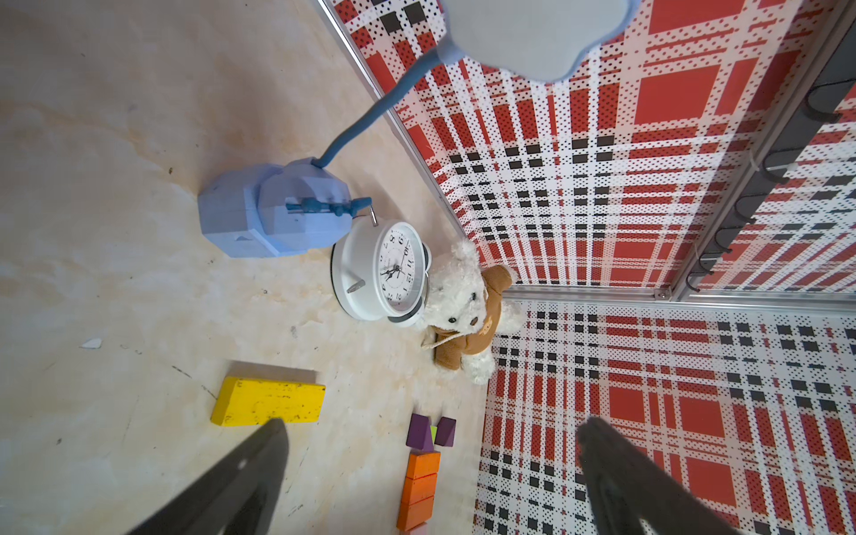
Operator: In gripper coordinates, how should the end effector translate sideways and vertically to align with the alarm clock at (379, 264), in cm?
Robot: left by 5.2; down by 4.6
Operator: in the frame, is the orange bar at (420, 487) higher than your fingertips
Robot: Nope.
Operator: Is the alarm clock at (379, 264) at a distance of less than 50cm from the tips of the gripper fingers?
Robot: Yep.
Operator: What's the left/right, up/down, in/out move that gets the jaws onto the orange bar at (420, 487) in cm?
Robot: left by 1.7; down by 39.3; forward by 19.9
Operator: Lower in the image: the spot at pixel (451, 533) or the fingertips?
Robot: The spot at pixel (451, 533).
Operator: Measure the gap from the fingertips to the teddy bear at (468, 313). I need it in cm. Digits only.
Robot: 34.4
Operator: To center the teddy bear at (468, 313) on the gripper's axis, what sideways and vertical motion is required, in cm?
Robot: right by 5.3; down by 16.6
